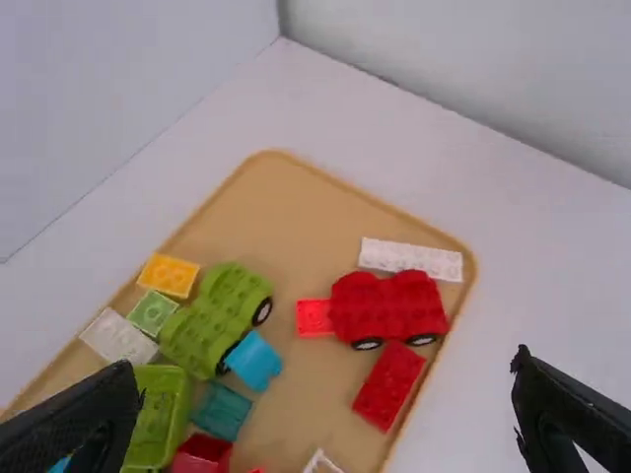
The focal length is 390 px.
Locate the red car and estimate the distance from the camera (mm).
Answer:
[387, 309], 315 mm

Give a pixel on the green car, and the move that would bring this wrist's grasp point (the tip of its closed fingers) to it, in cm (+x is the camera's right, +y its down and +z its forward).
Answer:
(218, 317), offset (-8.7, 2.9, 22.0)

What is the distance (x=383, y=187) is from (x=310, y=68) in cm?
21.9

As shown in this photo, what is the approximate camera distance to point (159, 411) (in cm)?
27.1

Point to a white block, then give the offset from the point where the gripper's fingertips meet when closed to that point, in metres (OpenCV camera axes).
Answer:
[409,260], offset (0.079, -0.015, 0.265)

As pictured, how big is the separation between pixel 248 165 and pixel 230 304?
0.170 meters

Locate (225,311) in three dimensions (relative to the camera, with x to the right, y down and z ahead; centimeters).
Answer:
(-8.2, 5.9, 31.8)

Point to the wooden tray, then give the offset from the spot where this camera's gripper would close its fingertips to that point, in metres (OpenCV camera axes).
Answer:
[286,163], offset (-0.042, -0.120, 0.333)

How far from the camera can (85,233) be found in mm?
390

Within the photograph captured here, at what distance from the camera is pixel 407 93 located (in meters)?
0.496

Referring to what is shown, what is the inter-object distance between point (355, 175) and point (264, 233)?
0.398 feet

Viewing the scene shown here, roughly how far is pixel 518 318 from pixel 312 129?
30.2 cm

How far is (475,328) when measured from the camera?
1.116 ft

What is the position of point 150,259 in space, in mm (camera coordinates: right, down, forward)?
(-156, 17, 346)

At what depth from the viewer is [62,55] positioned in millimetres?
327

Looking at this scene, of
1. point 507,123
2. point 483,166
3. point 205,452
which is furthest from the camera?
point 507,123

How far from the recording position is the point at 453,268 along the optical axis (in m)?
0.358

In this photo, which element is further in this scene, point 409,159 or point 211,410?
point 409,159

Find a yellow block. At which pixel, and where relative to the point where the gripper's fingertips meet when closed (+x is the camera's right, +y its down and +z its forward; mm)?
(169, 274), offset (-137, -4, 243)

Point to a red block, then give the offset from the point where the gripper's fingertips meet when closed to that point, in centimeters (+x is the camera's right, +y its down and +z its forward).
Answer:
(391, 387), offset (5.1, 7.8, 19.9)

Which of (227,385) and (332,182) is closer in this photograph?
(227,385)

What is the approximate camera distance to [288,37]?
0.579 m

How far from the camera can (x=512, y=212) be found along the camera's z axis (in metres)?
0.404
